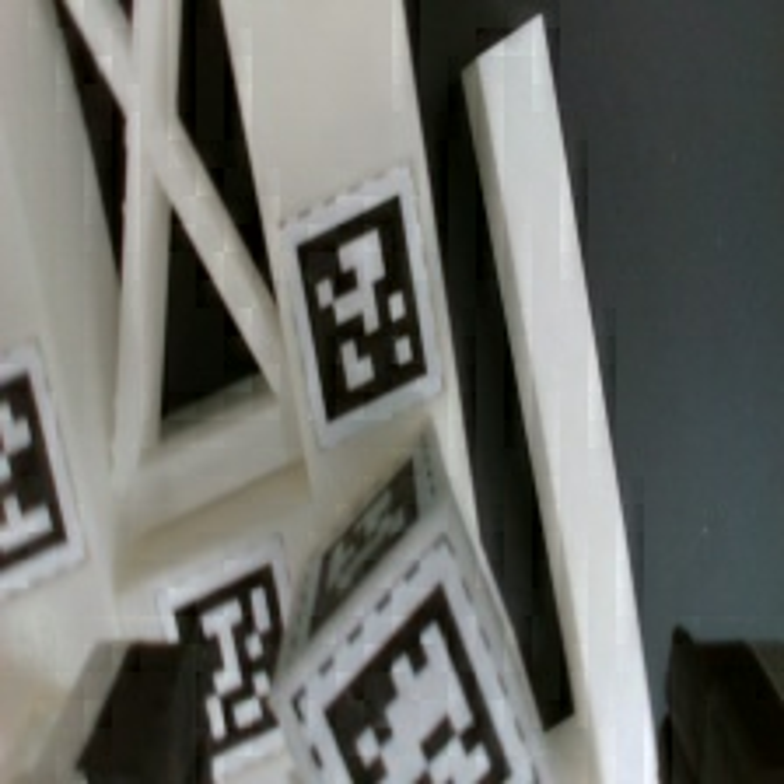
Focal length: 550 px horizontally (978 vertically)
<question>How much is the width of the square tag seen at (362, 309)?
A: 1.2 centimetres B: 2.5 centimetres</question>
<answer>B</answer>
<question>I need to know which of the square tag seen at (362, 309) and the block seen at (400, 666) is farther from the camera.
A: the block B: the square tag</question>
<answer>B</answer>
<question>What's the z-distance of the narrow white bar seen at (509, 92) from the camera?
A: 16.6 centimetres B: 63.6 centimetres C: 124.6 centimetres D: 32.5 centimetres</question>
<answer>A</answer>
